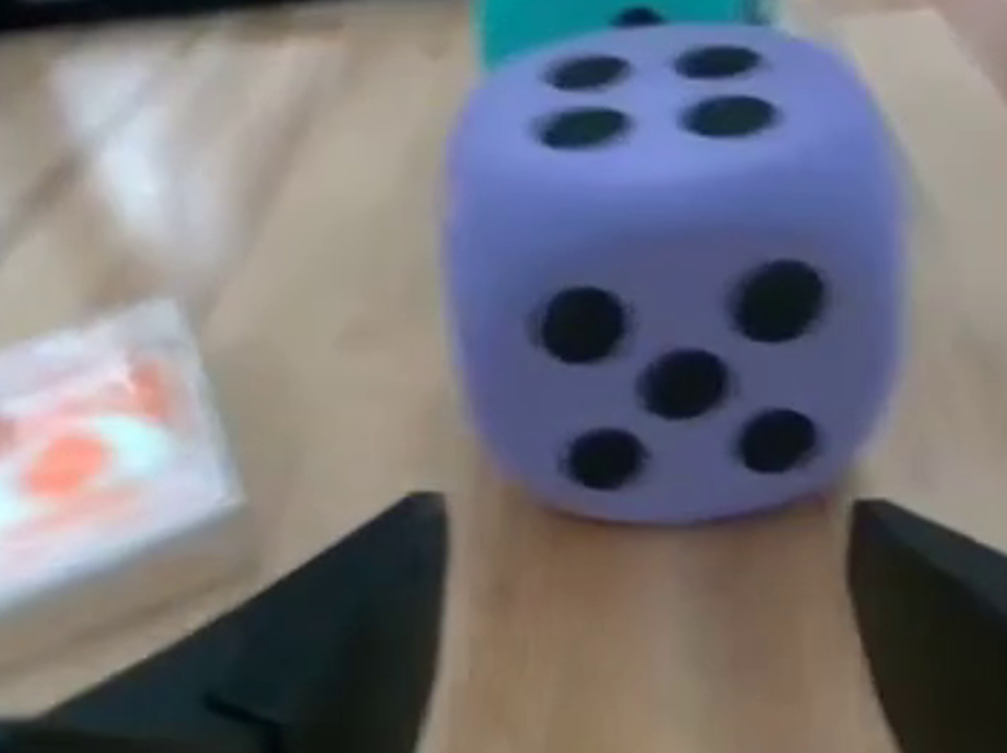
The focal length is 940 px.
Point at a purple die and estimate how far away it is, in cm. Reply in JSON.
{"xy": [680, 285], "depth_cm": 15.6}
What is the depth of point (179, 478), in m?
0.196
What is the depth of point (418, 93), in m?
0.399
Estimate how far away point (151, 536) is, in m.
0.185
